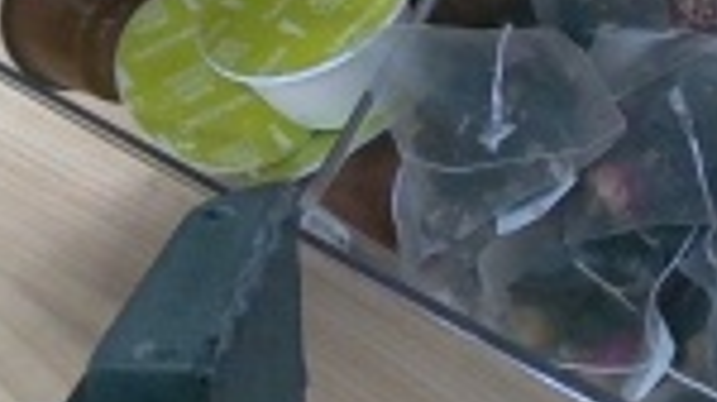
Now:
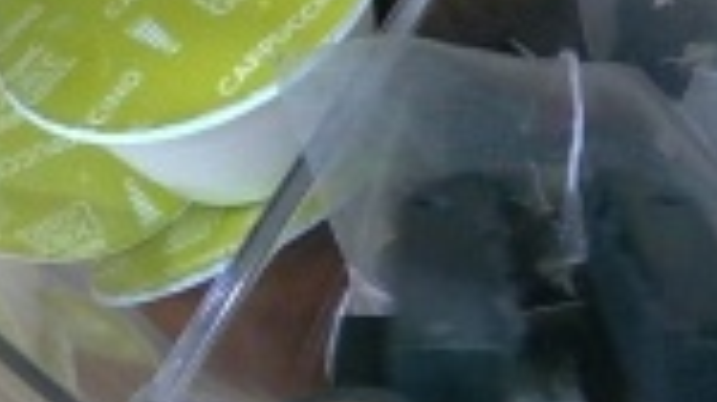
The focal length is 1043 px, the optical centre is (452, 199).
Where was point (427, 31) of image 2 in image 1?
[433, 19]
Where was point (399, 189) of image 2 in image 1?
[425, 97]
